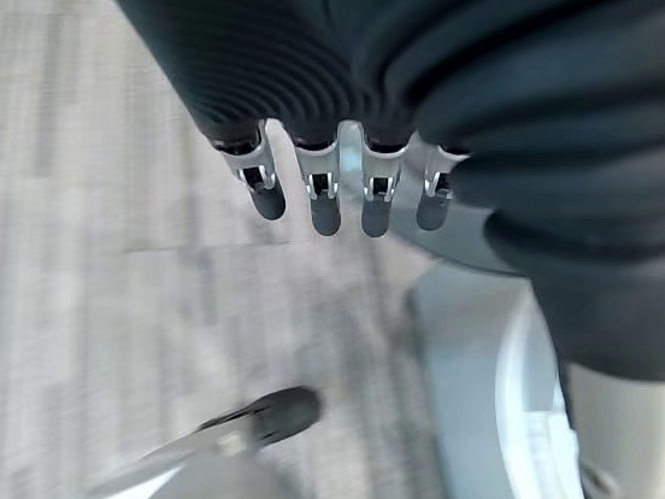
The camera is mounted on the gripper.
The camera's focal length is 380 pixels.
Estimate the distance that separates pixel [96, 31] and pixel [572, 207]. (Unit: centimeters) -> 82.8 centimeters
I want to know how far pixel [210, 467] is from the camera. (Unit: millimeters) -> 239 millimeters
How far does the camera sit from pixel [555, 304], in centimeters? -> 6.4 centimeters
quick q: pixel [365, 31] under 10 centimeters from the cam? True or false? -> true
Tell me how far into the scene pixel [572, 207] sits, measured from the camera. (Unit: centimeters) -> 5.5 centimeters
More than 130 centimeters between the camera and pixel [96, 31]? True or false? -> false
